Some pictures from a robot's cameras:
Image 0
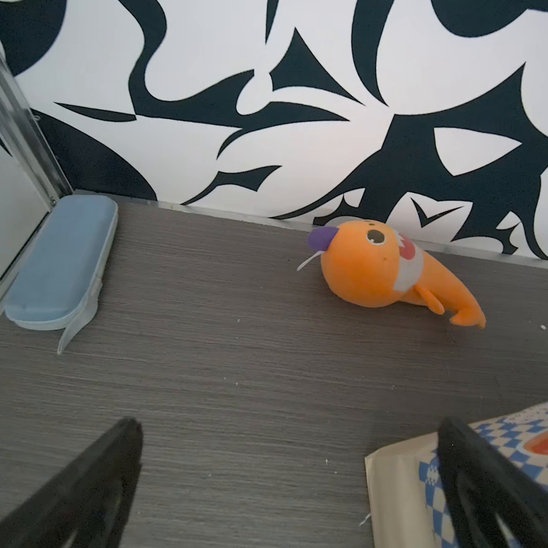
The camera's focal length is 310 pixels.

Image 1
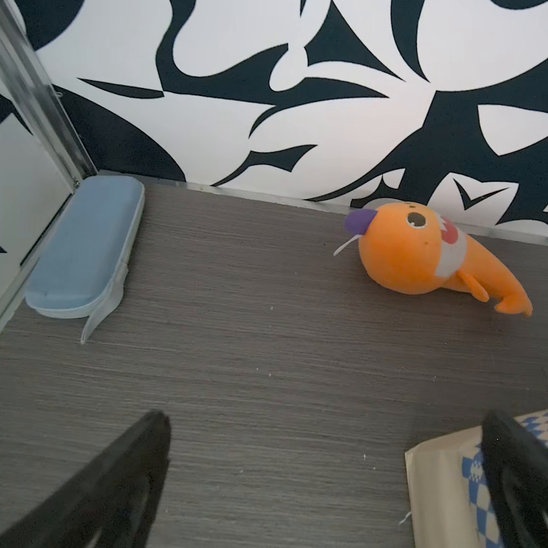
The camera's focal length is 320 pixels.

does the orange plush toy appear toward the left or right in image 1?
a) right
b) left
a
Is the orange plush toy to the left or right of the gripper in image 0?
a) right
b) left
a
